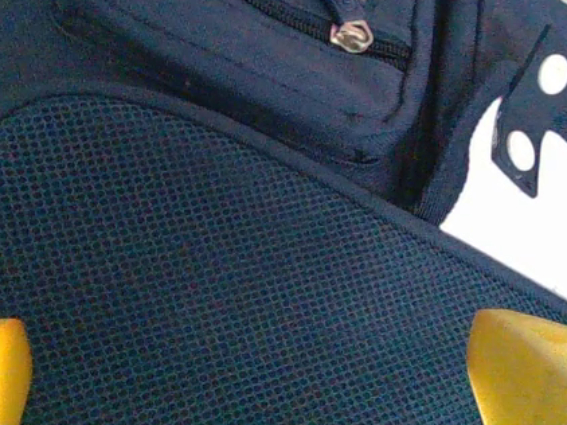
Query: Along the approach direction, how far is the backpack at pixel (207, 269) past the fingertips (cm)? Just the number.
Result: 2.7
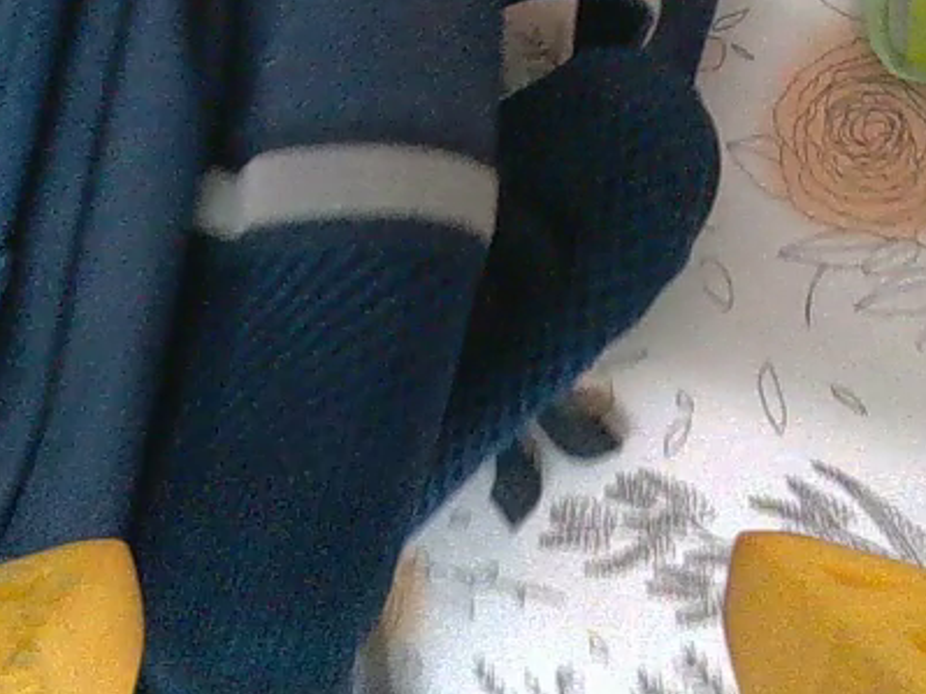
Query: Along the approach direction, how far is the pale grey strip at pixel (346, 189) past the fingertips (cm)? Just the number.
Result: 5.5
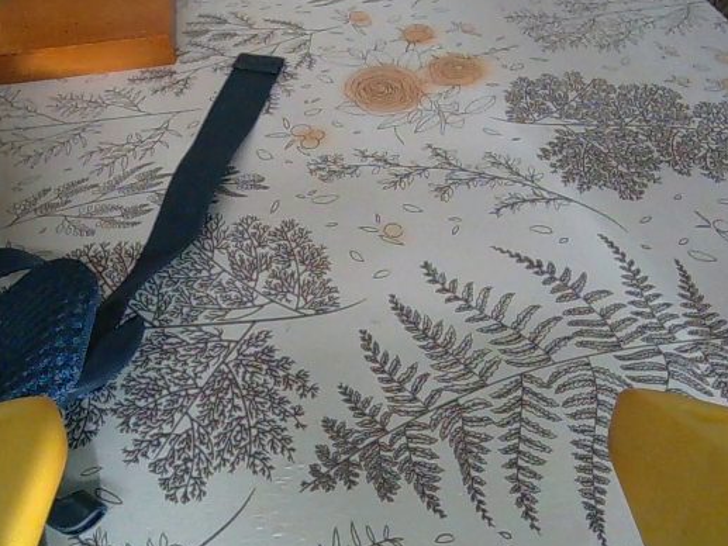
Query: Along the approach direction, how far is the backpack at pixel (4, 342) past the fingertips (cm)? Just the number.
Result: 4.8
